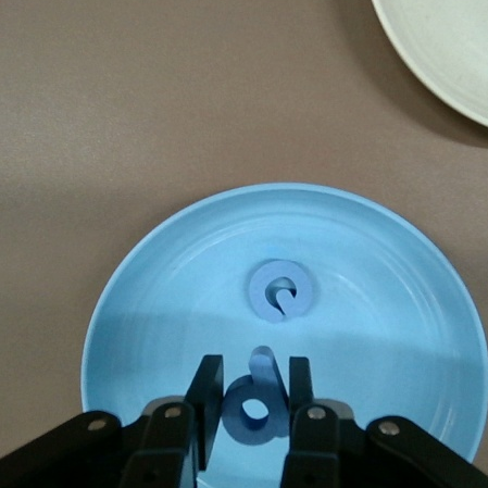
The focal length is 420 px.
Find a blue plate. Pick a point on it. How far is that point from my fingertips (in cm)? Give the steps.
Where the fingertips would meet: pixel (255, 393), depth: about 16.4 cm
Blue plate: pixel (388, 332), depth: about 22.4 cm
Forward = object depth - fingertip depth = 22.4 - 16.4 = 6.0 cm
Right of the fingertips: about 6.7 cm
Down from the fingertips: about -1.0 cm
Straight-line distance = sqrt(forward^2 + right^2 + down^2) = sqrt(6.0^2 + 6.7^2 + (-1.0)^2) = 9.0 cm
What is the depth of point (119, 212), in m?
0.225
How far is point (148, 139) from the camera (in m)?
0.222
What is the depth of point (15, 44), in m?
0.219
